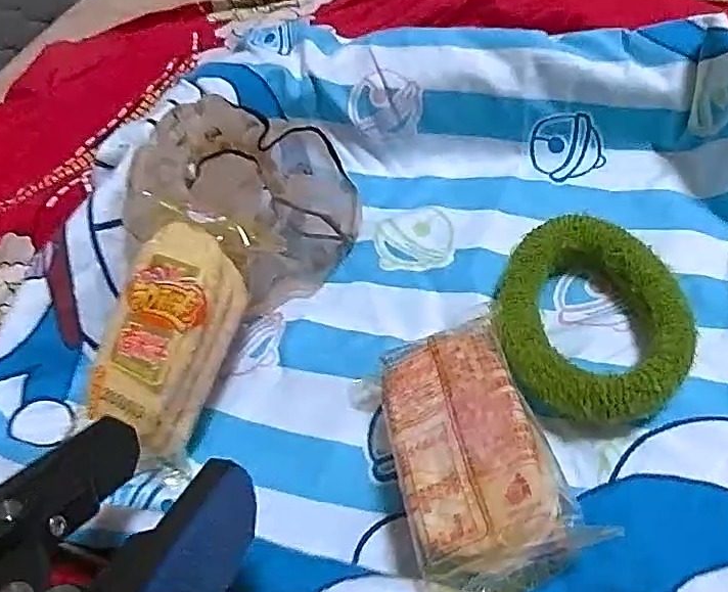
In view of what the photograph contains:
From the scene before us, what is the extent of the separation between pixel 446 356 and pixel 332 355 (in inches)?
2.28

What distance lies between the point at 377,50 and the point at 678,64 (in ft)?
0.464

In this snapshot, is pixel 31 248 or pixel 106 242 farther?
pixel 31 248

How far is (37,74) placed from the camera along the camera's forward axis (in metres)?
0.483

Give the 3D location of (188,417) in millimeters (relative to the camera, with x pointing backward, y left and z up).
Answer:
(-214, 63, -42)

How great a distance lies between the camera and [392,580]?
6.04 inches

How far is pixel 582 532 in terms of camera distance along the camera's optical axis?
145 millimetres

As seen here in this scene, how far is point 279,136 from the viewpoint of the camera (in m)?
0.260

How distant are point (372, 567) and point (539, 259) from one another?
0.121m

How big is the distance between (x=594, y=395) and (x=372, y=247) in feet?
0.392

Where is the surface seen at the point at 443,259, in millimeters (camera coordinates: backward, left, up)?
(-253, -32, 15)

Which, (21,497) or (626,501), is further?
(626,501)

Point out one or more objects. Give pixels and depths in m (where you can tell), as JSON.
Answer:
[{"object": "yellow cracker pack", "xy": [170, 337], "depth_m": 0.203}, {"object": "orange cracker pack", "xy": [471, 460], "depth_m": 0.161}, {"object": "blue-and-white striped cloth", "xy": [599, 82], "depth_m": 0.249}, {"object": "green fuzzy ring", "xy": [594, 332]}, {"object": "sheer grey scrunchie", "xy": [241, 184], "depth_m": 0.237}]

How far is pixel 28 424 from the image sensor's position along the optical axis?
0.219 meters

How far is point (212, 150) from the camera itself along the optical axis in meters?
0.251

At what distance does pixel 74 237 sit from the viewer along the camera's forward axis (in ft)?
0.819

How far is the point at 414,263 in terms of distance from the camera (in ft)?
0.841

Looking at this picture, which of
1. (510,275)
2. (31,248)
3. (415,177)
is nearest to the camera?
(510,275)
